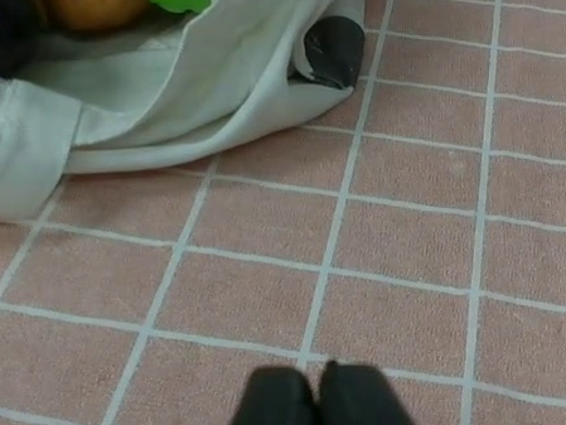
camera range to pixel <324, 225> (inches): 15.5
depth reading for pixel <122, 187> (inches): 15.8
pixel <237, 285> depth (inches): 14.5
more distant: pixel <411, 396> or pixel <504, 131>: pixel <504, 131>
sensor-to-pixel <138, 126> distance (inches): 15.2
distance from pixel <324, 225> to pixel <411, 396> (inches): 3.1
estimated 3D distance, pixel <109, 220> to pixel <237, 285> (inches): 2.1
range to pixel <109, 220> (inches): 15.2
